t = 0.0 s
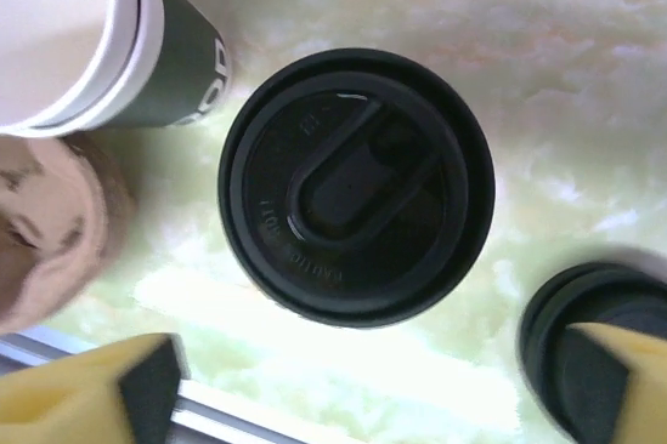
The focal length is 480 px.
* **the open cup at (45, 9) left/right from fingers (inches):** left by 5
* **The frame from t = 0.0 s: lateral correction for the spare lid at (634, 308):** right
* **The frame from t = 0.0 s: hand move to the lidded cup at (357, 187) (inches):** left by 0, up by 0, forward by 2
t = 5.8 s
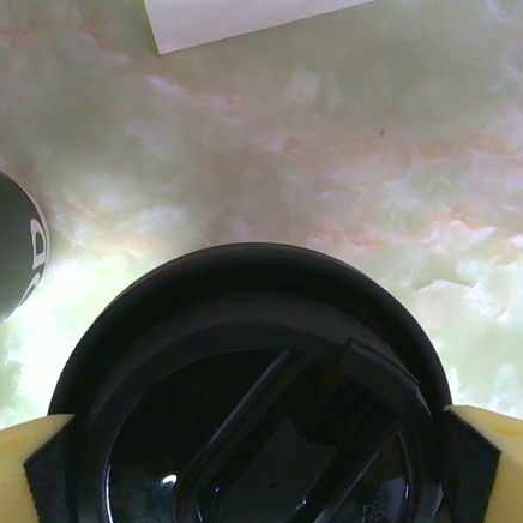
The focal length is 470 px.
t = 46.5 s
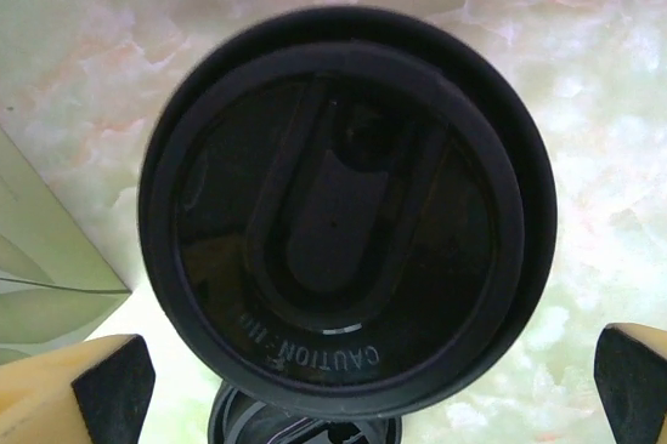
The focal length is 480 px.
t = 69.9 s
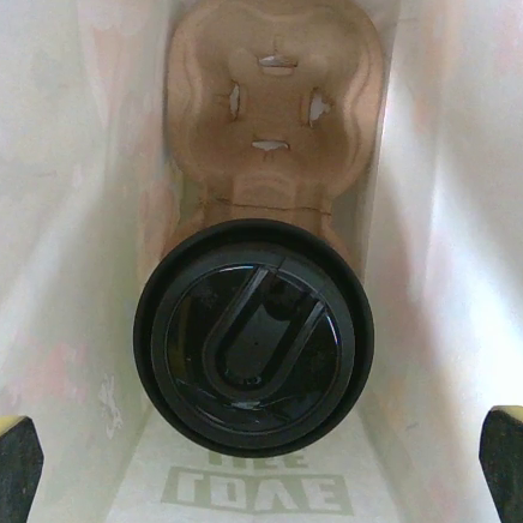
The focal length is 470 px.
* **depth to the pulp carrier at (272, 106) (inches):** 10
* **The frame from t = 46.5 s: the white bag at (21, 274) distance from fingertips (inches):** 6
